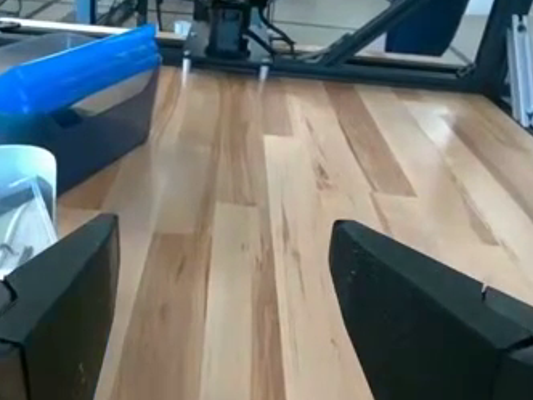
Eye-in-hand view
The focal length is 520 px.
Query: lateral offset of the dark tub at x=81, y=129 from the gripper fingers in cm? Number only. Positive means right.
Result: -10.2
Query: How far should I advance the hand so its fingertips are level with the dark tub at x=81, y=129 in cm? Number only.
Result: 31.5
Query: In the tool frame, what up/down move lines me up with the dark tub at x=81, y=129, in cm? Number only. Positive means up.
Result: -7.2
